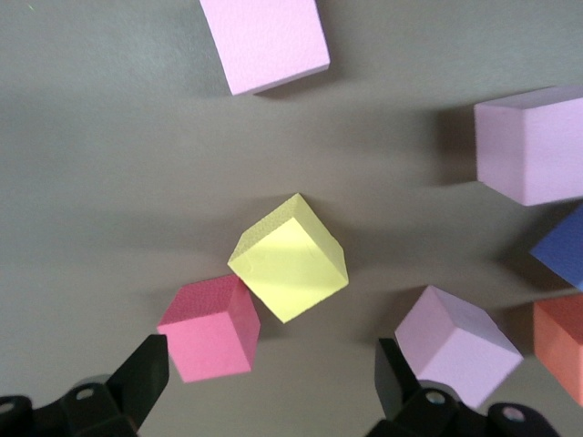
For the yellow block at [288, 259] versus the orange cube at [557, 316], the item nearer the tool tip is the yellow block.
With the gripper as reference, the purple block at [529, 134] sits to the right.
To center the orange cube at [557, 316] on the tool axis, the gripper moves 233 millimetres to the right and 29 millimetres down.
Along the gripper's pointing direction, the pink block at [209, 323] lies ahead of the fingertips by 105 millimetres.
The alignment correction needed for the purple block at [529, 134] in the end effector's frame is 150 millimetres to the right and 110 millimetres up.
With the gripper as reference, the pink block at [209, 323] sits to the left.
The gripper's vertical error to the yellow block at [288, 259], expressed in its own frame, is 29 millimetres up.
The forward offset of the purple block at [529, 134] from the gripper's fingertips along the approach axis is 53 millimetres.
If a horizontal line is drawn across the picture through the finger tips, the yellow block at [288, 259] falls above it.
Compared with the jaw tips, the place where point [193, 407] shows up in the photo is lower.
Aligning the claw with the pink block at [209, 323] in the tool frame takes 55 millimetres to the left and 25 millimetres down.
